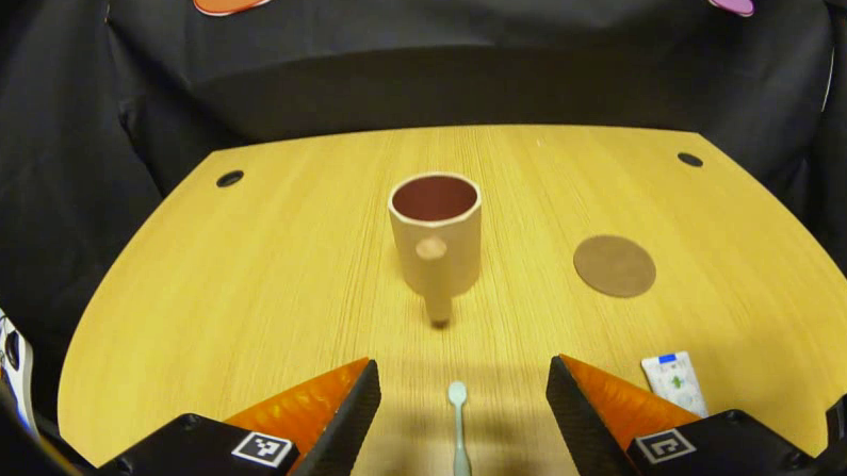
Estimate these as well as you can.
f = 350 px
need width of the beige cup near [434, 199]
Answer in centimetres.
6.1
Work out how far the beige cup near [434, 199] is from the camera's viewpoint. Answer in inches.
11.9
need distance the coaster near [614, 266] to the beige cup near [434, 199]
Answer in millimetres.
183
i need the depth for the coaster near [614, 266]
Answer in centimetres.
31.5
